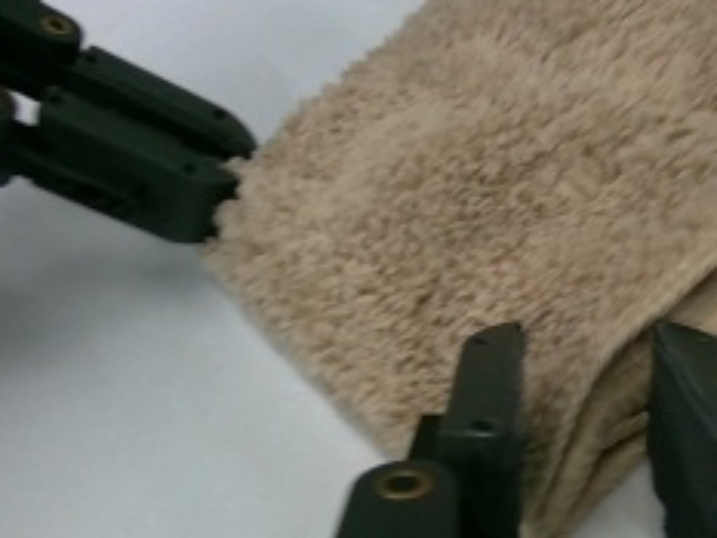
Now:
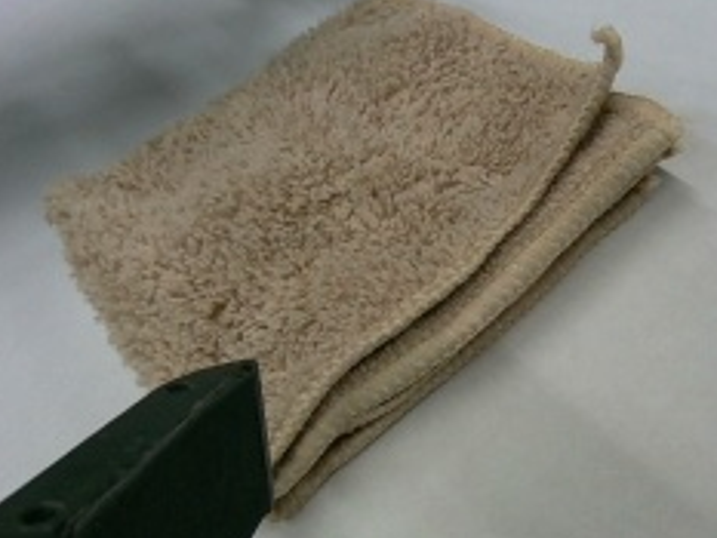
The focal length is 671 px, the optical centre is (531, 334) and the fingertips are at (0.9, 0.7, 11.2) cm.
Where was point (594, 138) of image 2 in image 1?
out of view
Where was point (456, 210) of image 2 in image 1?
[699, 164]
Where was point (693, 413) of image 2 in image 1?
out of view
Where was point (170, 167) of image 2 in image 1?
[321, 152]
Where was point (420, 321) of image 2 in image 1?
[689, 298]
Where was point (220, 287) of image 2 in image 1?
[417, 277]
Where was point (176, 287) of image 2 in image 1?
[364, 281]
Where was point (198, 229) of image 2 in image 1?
[380, 205]
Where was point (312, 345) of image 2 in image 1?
[552, 342]
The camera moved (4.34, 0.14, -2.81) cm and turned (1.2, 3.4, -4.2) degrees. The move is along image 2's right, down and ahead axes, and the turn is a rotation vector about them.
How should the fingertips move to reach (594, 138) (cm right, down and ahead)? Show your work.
Match in image 1: out of view, so can't triangulate
Depth ~ 15.5 cm
Right of the camera = (x - centre x) * depth / focal length = (594 - 531) * 15.5 / 671 = 1.5 cm
Down from the camera = (y - centre y) * depth / focal length = (138 - 334) * 15.5 / 671 = -4.5 cm
Offset = (right, down, depth) - fingertips = (1.5, -4.5, 15.5) - (0.9, 0.7, 11.2) = (0.6, -5.2, 4.3) cm
Is that point where the fingertips would close? no
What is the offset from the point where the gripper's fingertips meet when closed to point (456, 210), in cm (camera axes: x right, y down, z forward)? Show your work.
Match in image 1: (699, 164)
Lens distortion: small
With the camera's turn undone = (699, 164) rotated by (-1.2, -3.4, 4.2) degrees = (668, 192)
Shift in x = 668 - 456 = 212 px
Pixels from centre = 668 - 531 = 137 px
Depth = (focal length * move right - pixels from centre * move ahead) / shift = (671 * 4.34 - 137 * (-2.81)) / 212 = (2912.14 - (-384.97)) / 212 = 3297.11 / 212 = 15.6 cm
Right of the camera = (x - centre x) * depth / focal length = (456 - 531) * 15.6 / 671 = -1.7 cm
Down from the camera = (y - centre y) * depth / focal length = (210 - 334) * 15.6 / 671 = -2.9 cm
Offset = (right, down, depth) - fingertips = (-1.7, -2.9, 15.6) - (0.9, 0.7, 11.2) = (-2.6, -3.6, 4.4) cm
Is that point where the fingertips would close? no
